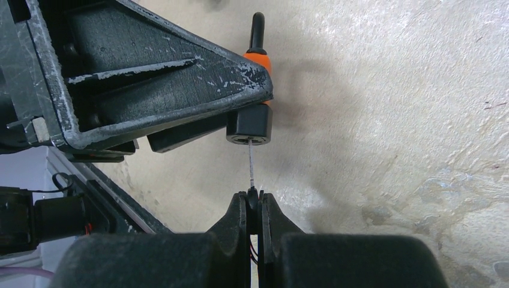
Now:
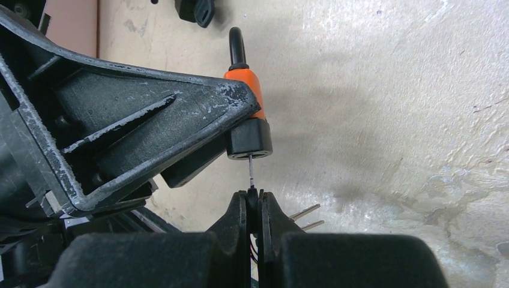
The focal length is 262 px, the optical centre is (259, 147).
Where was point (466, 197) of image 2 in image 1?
[465, 206]
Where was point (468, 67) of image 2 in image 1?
[484, 56]
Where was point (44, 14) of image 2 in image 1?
out of view
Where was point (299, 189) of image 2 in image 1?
[280, 181]
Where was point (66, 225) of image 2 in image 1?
[35, 199]
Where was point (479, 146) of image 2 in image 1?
[487, 148]
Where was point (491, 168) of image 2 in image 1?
[497, 174]
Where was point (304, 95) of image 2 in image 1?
[297, 78]
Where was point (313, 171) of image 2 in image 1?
[298, 163]
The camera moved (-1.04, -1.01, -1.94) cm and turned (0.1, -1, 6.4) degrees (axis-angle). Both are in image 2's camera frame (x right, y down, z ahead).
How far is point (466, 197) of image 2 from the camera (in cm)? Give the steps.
In image 1: (465, 206)
Lens distortion: small
Corrected for the turn = (465, 206) rotated by (-0.1, 1, -6.4) degrees = (478, 183)
Disparity in y = 183 - 197 = -14 px
Pixels from centre = 183 - 147 = 36 px
Depth = (focal length * move down - pixels from centre * move ahead) / disparity = (262 * (-1.01) - 36 * (-1.94)) / (-14) = (-264.62 - (-69.84)) / (-14) = -194.78 / (-14) = 13.9 cm
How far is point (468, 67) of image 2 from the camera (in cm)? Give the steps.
In image 1: (484, 56)
Lens distortion: small
Corrected for the turn = (484, 56) rotated by (-0.1, 1, -6.4) degrees = (480, 30)
Disparity in y = 30 - 67 = -37 px
Pixels from centre = 30 - 147 = -117 px
Depth = (focal length * move down - pixels from centre * move ahead) / disparity = (262 * (-1.01) - (-117) * (-1.94)) / (-37) = (-264.62 - 226.98) / (-37) = -491.6 / (-37) = 13.3 cm
